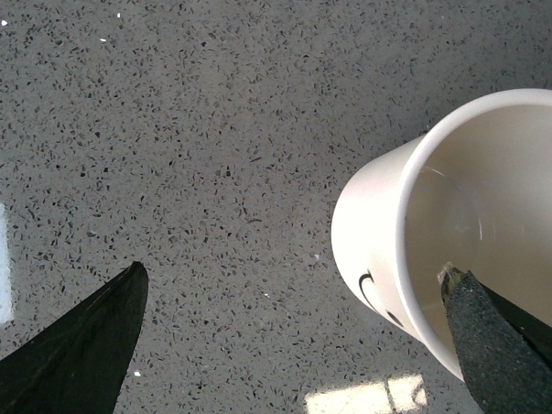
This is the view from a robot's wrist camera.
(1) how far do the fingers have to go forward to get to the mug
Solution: 84 mm
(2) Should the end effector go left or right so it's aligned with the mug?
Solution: right
